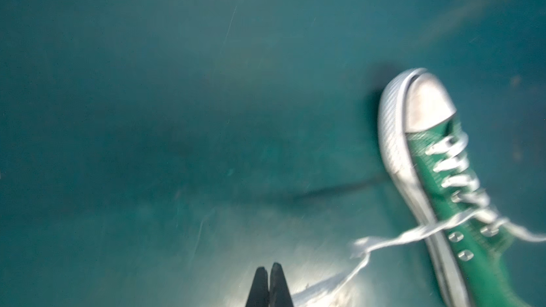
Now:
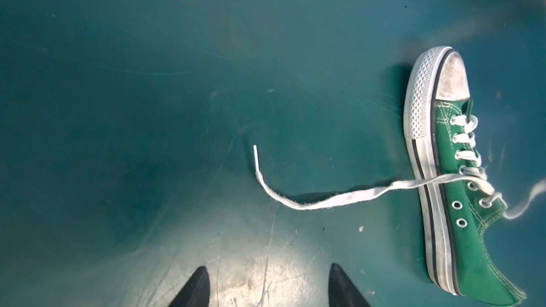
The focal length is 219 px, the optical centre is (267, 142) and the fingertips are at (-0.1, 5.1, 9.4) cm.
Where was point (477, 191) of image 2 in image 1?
[475, 219]
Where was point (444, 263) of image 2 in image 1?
[459, 298]
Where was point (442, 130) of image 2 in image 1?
[420, 162]
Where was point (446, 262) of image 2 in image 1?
[461, 296]
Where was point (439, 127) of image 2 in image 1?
[416, 160]
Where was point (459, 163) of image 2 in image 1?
[450, 190]
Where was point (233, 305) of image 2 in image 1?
out of view
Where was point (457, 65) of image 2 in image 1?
[426, 89]
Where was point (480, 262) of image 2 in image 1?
[497, 297]
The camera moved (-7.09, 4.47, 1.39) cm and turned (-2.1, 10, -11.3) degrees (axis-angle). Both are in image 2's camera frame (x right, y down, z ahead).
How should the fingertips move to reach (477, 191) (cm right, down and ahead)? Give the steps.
Same point in image 1: (475, 219)
Lens distortion: small
Without the rotation = (475, 219) rotated by (2.1, -10, 11.3) degrees = (395, 232)
Parallax in x = 395 − 477 = -82 px
Pixels from centre = 395 − 267 = 128 px
Depth = (focal length × move right − pixels from centre × move ahead) ÷ parallax = (219 × (-7.09) − 128 × 1.39) ÷ (-82) = (-1552.71 − 177.92) ÷ (-82) = -1730.63 ÷ (-82) = 21.1 cm
Right of the camera ≈ 20.3 cm
Down from the camera ≈ 4.3 cm
From the fingertips = (right, down, depth) − fingertips = (20.3, 4.3, 21.1) − (-0.1, 5.1, 9.4) = (20.4, -0.8, 11.7) cm
Between the fingers? no
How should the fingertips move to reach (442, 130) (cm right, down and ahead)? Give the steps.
Same point in image 1: (420, 162)
Lens distortion: small
Without the rotation = (420, 162) rotated by (2.1, -10, 11.3) degrees = (363, 176)
Parallax in x = 363 − 442 = -79 px
Pixels from centre = 363 − 267 = 96 px
Depth = (focal length × move right − pixels from centre × move ahead) ÷ parallax = (219 × (-7.09) − 96 × 1.39) ÷ (-79) = (-1552.71 − 133.44) ÷ (-79) = -1686.15 ÷ (-79) = 21.3 cm
Right of the camera = (x − centre x) × depth ÷ focal length = (442 − 267) × 21.3 ÷ 219 = 17.0 cm
Down from the camera = (y − centre y) × depth ÷ focal length = (130 − 142) × 21.3 ÷ 219 = -1.2 cm
From the fingertips = (right, down, depth) − fingertips = (17.0, -1.2, 21.3) − (-0.1, 5.1, 9.4) = (17.1, -6.3, 11.9) cm
Between the fingers? no
